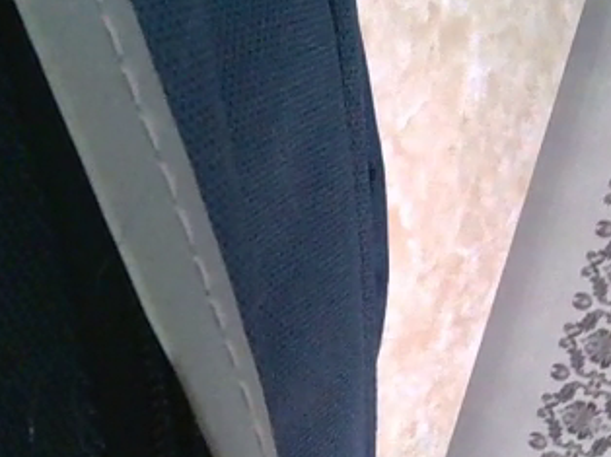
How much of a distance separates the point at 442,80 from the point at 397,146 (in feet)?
0.163

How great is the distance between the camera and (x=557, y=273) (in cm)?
62.5

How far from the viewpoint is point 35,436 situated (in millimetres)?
76

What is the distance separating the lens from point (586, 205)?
62.0 centimetres

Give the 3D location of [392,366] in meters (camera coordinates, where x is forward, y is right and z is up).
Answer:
(0.452, 0.051, -0.082)

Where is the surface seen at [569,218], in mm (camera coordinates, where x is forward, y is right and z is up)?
(625, 212, 7)

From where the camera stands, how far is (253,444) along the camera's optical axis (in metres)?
0.065

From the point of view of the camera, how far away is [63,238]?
76 millimetres

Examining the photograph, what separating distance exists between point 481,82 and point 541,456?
0.323 meters

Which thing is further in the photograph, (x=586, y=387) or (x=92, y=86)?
(x=586, y=387)

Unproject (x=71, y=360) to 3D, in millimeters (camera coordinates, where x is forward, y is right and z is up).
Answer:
(78, -24, -14)

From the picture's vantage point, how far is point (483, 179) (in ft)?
1.622

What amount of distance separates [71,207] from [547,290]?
1.955ft

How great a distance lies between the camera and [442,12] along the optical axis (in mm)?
395

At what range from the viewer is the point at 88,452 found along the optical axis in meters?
0.080

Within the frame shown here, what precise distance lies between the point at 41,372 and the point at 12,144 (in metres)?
0.023

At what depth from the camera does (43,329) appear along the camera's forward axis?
0.076 meters

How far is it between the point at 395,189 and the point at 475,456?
33.1 centimetres
